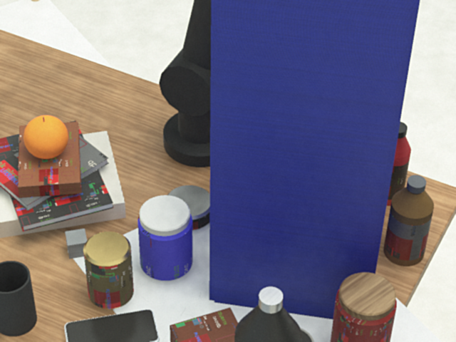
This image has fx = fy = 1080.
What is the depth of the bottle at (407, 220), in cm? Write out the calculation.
Real size ≈ 6.6 cm
Edge pixels: (389, 217), (430, 224)
Apparent size = sqrt((430 - 389)^2 + (224 - 217)^2) = 42 px
Distance = focal length * real size / apparent size = 1080 * 6.6 / 42 = 169.7 cm
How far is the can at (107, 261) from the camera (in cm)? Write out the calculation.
Real size ≈ 12.7 cm
Edge pixels: (105, 231), (112, 309)
Apparent size = sqrt((112 - 105)^2 + (309 - 231)^2) = 78 px
Distance = focal length * real size / apparent size = 1080 * 12.7 / 78 = 175.8 cm
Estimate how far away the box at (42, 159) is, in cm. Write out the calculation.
Real size ≈ 10.5 cm
Edge pixels: (18, 161), (80, 158)
Apparent size = sqrt((80 - 18)^2 + (161 - 158)^2) = 62 px
Distance = focal length * real size / apparent size = 1080 * 10.5 / 62 = 182.9 cm
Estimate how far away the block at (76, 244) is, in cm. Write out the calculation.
Real size ≈ 4.4 cm
Edge pixels: (74, 230), (79, 256)
Apparent size = sqrt((79 - 74)^2 + (256 - 230)^2) = 26 px
Distance = focal length * real size / apparent size = 1080 * 4.4 / 26 = 182.8 cm
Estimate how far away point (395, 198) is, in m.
1.755
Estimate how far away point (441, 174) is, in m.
2.955
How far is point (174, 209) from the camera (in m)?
1.727
